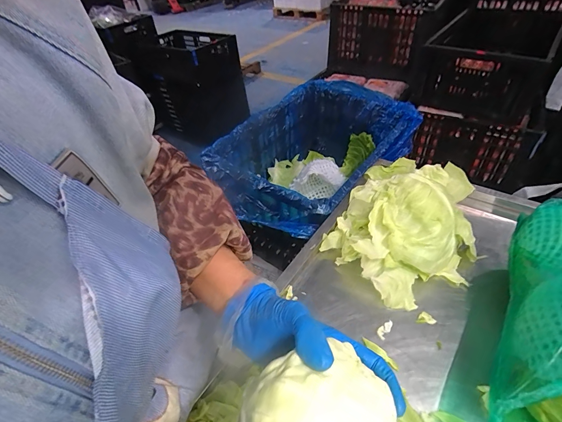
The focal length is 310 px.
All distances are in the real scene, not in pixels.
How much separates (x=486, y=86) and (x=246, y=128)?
2.937ft

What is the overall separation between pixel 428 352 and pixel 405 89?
1272 mm

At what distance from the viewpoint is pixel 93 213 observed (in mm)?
188

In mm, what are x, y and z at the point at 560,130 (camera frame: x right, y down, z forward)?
(943, -271, 1054)

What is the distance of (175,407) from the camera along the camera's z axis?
0.982 feet

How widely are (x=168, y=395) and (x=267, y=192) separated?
397 mm

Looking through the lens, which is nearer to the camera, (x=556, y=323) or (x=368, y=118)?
(x=556, y=323)

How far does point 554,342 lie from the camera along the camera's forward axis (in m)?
0.286

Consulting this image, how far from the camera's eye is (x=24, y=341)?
149mm

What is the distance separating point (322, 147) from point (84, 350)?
929mm

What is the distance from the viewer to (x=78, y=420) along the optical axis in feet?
0.571

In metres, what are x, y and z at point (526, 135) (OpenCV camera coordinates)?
(0.853, -0.262, 1.083)

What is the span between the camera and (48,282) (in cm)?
16.0

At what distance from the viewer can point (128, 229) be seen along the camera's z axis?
21.2 cm

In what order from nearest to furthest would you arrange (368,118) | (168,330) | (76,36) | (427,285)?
(76,36)
(168,330)
(427,285)
(368,118)

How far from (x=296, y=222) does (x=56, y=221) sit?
46.6cm

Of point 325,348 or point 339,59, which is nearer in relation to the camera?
point 325,348

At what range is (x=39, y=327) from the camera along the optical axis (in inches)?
6.04

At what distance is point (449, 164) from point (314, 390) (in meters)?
0.500

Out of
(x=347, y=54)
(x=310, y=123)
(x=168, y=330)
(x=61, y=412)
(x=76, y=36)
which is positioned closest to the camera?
(x=61, y=412)

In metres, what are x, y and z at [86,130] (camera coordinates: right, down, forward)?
(-0.131, -0.054, 0.209)

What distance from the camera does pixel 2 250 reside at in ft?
0.493

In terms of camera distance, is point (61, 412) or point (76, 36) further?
point (76, 36)
